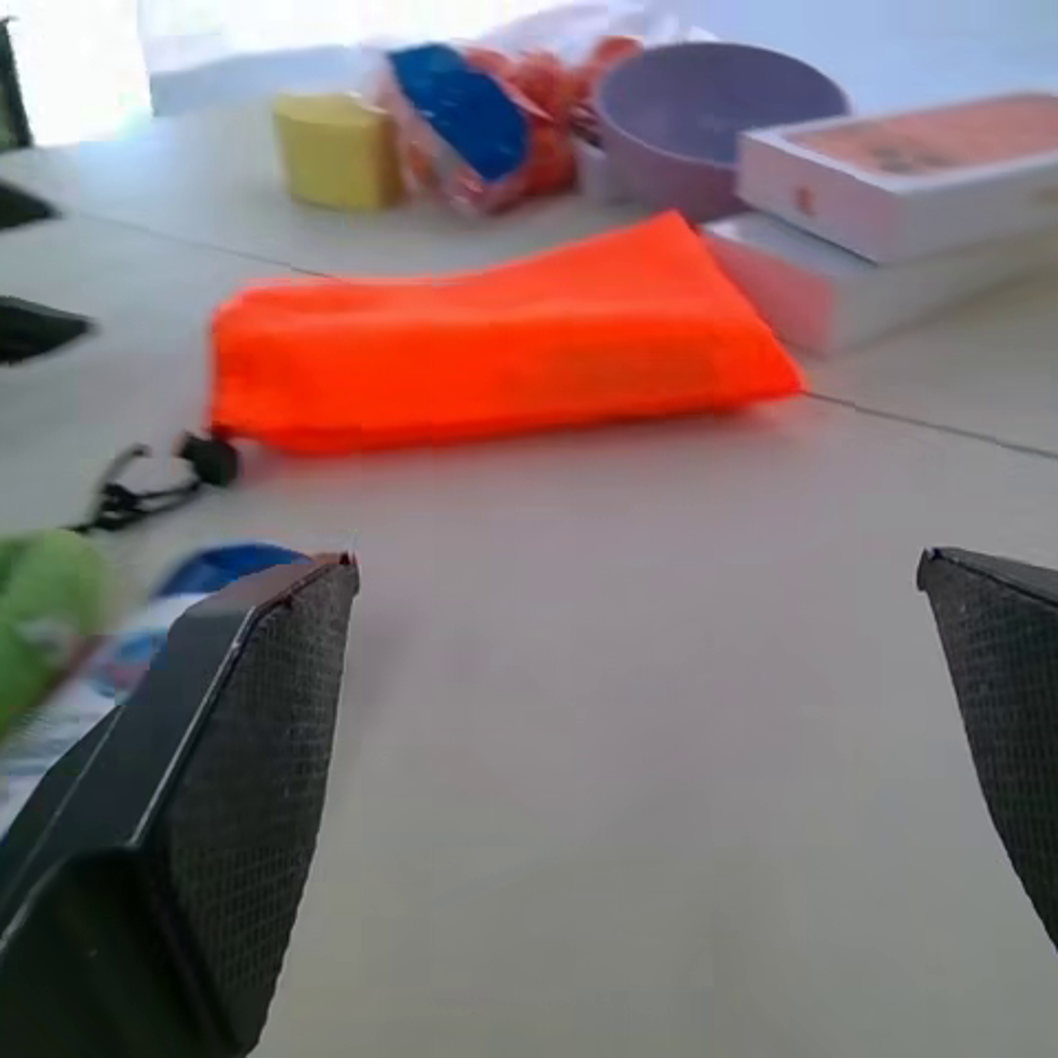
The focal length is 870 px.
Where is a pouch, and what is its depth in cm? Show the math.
Position in the image: (497, 331)
Endpoints: (209, 370), (750, 306)
Apparent size = √((750 − 209)² + (370 − 306)²) = 545 px
Real size ≈ 19.1 cm
Distance from the camera = focal length × real size ÷ apparent size = 870 × 19.1 ÷ 545 = 30.5 cm
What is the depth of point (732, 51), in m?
0.495
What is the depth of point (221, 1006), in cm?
6.3
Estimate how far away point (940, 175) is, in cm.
34.4
